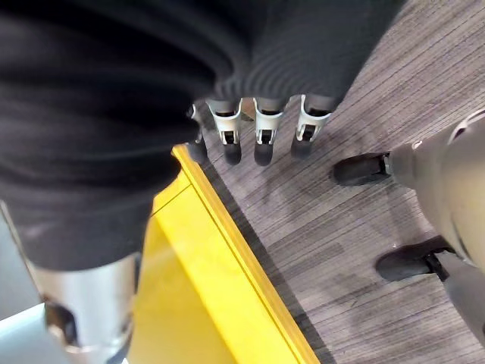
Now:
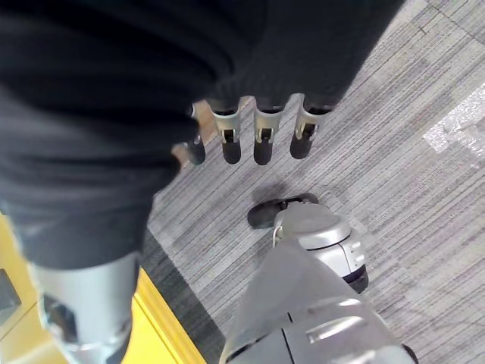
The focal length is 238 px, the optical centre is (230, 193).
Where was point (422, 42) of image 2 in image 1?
out of view
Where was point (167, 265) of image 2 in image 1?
[239, 216]
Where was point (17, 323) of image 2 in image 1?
hidden
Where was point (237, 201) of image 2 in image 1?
[323, 159]
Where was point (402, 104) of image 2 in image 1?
out of view
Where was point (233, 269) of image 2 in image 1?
[308, 229]
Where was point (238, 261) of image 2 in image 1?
[315, 222]
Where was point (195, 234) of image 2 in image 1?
[271, 190]
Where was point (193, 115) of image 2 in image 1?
on the gripper
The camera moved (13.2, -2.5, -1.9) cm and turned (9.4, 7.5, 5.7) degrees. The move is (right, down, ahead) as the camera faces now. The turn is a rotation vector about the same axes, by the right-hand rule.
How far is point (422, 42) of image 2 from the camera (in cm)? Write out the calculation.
Same point in image 1: out of view, so can't triangulate
Depth by eye ≈ 56.0 cm
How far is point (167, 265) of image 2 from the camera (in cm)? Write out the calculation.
Same point in image 1: (239, 216)
Lens distortion: small
Without the rotation = (239, 216) rotated by (-9.4, -7.5, -5.7) degrees = (212, 257)
Shift in x = 212 − 167 = 45 px
Pixels from centre = 212 − 230 = -18 px
Depth = (focal length × move right − pixels from centre × move ahead) / shift = (238 × 13.2 − (-18) × (-1.9)) / 45 = (3141.6 − 34.2) / 45 = 3107.4 / 45 = 69.1 cm
